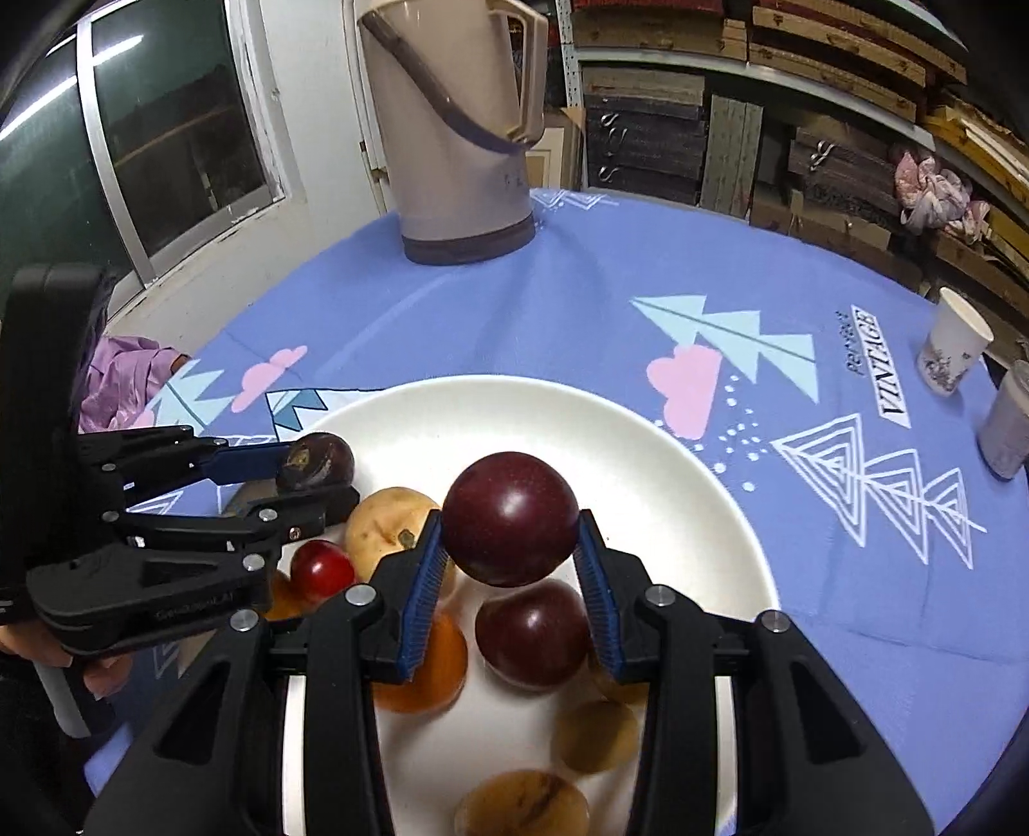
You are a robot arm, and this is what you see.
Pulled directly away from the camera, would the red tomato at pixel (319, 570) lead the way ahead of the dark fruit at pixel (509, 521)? Yes
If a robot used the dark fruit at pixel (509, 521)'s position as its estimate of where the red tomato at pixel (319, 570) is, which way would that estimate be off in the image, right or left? Right
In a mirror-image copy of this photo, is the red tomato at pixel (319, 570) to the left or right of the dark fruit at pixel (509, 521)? Right
